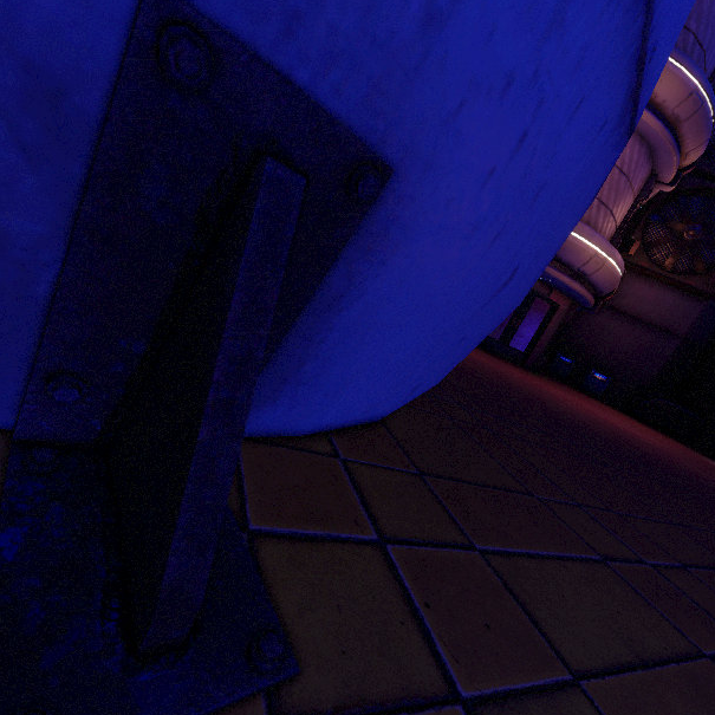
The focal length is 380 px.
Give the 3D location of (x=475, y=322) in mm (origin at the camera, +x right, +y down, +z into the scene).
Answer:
(540, -161, 1730)

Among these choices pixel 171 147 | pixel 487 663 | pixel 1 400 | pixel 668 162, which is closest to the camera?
pixel 171 147

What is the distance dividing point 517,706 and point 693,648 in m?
1.13

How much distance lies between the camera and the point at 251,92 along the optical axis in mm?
585

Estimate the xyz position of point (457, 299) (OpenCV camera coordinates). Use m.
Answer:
(0.37, -0.21, 1.40)

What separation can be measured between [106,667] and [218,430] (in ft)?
1.34

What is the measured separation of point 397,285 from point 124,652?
3.31 ft

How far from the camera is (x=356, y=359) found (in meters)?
1.31

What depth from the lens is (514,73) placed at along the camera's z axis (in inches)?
35.3

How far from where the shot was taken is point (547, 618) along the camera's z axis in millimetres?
1214

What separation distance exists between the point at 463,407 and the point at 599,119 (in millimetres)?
2583

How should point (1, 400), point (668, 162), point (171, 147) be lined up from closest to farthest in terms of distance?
point (171, 147), point (1, 400), point (668, 162)

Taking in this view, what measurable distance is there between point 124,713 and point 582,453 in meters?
4.44

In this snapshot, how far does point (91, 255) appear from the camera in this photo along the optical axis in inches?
26.2

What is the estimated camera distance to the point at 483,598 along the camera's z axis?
3.83ft

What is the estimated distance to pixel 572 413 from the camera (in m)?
7.28

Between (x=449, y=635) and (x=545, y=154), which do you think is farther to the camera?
(x=545, y=154)

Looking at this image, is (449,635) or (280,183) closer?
(280,183)

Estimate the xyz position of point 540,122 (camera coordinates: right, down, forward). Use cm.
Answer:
(50, -64, 104)

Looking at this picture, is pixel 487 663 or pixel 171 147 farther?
pixel 487 663

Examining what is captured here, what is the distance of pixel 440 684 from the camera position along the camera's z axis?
834mm

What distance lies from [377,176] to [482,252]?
59 cm

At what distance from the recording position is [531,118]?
1.01m
